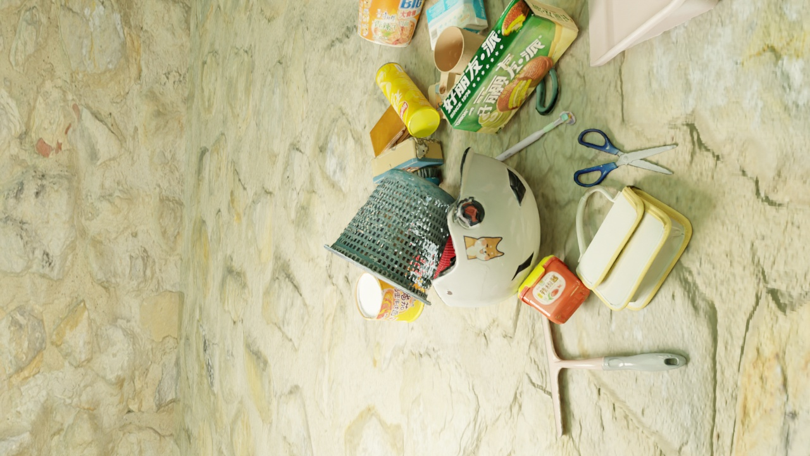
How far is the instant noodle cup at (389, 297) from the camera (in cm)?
129.7
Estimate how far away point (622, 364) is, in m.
0.878
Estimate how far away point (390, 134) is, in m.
1.337
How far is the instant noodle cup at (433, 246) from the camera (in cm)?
119.9
